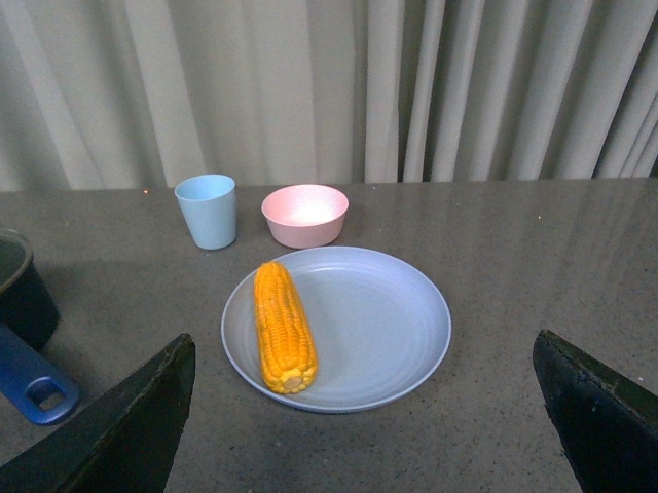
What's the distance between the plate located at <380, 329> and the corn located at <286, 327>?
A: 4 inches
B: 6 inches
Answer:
A
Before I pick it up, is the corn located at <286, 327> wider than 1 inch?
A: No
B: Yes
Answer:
B
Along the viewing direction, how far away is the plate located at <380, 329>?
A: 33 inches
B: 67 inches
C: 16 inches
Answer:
C
